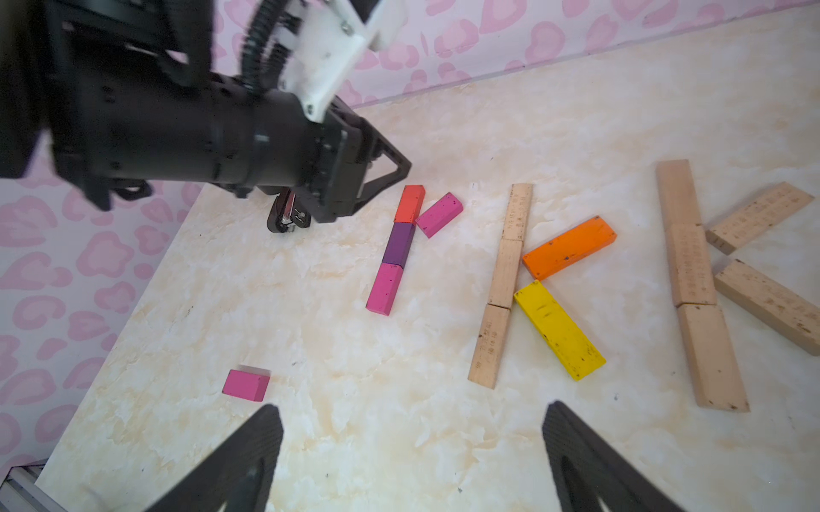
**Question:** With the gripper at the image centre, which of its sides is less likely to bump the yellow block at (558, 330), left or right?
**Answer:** Left.

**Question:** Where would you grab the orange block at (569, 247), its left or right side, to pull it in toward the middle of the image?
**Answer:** Left.

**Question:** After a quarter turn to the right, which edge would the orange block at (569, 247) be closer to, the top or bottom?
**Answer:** Bottom.

